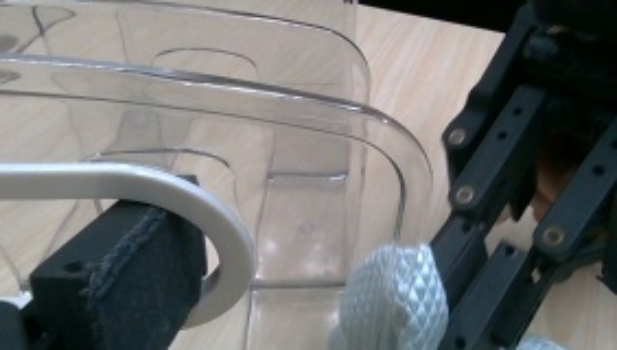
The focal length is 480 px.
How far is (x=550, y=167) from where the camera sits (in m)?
0.154

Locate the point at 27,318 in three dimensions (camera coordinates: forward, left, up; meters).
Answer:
(0.066, 0.036, -0.018)

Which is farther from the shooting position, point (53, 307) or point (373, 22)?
point (373, 22)

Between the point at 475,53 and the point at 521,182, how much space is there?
12.21 inches

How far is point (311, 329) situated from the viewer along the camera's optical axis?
0.674ft

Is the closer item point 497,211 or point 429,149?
point 497,211

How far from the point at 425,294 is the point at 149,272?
6.2 cm

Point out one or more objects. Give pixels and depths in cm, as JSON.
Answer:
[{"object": "cloth", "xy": [392, 316], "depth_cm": 11.1}]

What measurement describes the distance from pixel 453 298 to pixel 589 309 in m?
0.135

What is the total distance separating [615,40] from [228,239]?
12.0 centimetres

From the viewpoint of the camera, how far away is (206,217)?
88 mm

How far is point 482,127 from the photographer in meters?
0.145

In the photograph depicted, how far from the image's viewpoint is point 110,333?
0.222ft

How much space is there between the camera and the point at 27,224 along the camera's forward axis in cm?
25.1

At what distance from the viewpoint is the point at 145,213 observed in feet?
0.269

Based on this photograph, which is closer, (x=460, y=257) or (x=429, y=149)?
(x=460, y=257)

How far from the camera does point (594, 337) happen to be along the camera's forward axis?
199 millimetres

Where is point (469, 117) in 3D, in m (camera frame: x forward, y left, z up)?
(0.147, -0.052, 0.019)
